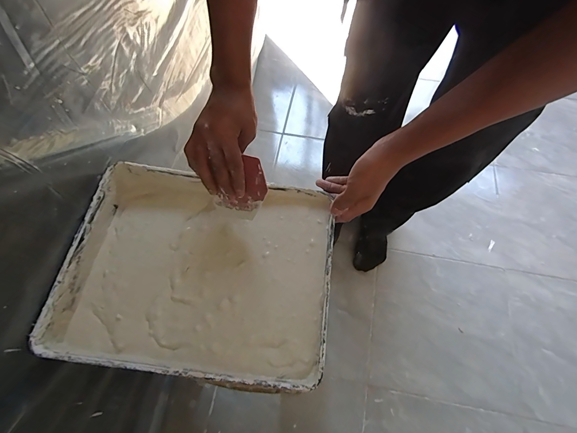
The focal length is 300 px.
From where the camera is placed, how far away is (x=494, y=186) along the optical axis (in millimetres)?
1021

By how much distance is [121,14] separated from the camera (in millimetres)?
444

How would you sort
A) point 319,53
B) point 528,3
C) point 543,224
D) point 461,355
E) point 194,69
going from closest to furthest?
point 528,3, point 194,69, point 461,355, point 543,224, point 319,53

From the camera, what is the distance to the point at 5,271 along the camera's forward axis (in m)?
0.323

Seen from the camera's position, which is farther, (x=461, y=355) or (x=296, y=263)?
(x=461, y=355)

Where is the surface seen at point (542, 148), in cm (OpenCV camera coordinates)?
(93.9, -24.9, 106.6)

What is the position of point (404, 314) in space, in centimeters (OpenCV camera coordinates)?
(34.0, 28.7, 85.4)

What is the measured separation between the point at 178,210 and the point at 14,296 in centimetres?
21.6

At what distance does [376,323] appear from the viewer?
846mm

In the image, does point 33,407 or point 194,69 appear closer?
point 33,407

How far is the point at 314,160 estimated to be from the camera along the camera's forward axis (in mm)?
1098

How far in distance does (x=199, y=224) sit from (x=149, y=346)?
0.180 meters

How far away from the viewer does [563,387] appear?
0.765 metres

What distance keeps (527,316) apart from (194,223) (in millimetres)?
965

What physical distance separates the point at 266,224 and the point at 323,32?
160.0cm

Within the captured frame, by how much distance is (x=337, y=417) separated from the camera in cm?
75.3

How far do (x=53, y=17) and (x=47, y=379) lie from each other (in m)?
0.435

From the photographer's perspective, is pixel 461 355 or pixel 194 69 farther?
pixel 461 355

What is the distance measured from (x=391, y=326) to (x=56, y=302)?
77.6 centimetres

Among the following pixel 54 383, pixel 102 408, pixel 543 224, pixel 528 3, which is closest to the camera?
pixel 528 3

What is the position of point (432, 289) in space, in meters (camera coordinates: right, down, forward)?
(0.437, 0.220, 0.878)

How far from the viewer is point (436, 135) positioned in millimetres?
332

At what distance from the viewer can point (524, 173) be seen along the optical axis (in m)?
1.047
